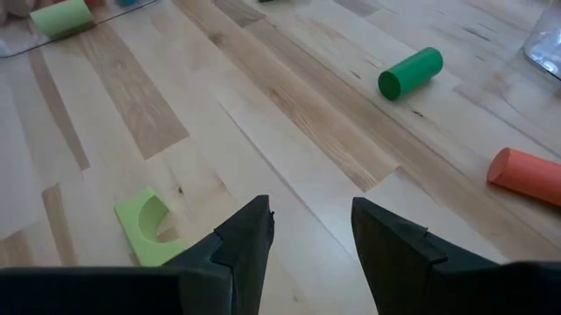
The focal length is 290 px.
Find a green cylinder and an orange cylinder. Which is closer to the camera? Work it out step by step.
Green cylinder: pixel (411, 72), depth ≈ 26.9 cm
Orange cylinder: pixel (526, 176), depth ≈ 20.9 cm
Compare the depths: 20.9 < 26.9
Answer: orange cylinder
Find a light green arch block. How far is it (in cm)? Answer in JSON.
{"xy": [145, 228], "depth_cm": 20.2}
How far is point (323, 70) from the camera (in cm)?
31.4
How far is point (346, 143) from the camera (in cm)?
26.0
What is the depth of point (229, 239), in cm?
7.1
